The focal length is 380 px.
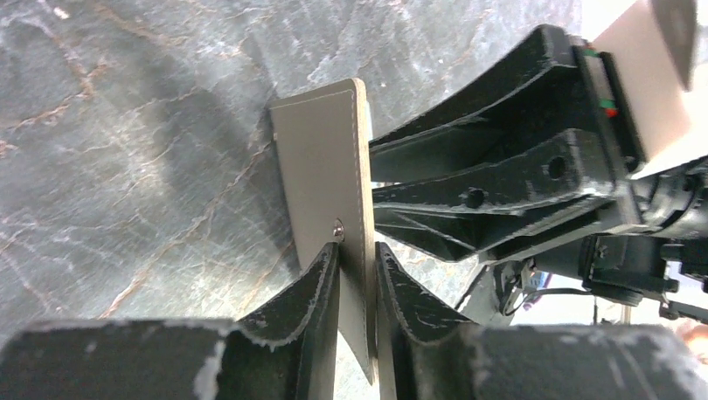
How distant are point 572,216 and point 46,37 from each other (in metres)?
0.190

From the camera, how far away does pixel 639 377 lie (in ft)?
0.100

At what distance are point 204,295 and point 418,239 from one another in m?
0.108

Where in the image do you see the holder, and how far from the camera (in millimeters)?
[321, 158], 150 millimeters

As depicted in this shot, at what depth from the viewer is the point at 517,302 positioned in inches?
18.44

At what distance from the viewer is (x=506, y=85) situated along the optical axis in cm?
14.9

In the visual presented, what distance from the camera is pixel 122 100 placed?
0.142 metres

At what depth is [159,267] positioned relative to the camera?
0.522ft

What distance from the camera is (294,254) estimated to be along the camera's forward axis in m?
0.210

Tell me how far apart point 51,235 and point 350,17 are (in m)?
0.177

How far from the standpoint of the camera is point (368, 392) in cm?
27.6

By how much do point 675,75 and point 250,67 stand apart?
6.38 inches

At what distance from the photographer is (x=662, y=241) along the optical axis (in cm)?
35.8

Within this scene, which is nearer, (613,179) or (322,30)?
(613,179)

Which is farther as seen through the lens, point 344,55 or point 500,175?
point 344,55

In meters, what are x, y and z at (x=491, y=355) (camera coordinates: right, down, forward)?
(0.012, 0.013, 0.032)

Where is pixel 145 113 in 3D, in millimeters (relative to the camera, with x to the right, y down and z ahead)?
(-81, -33, 148)
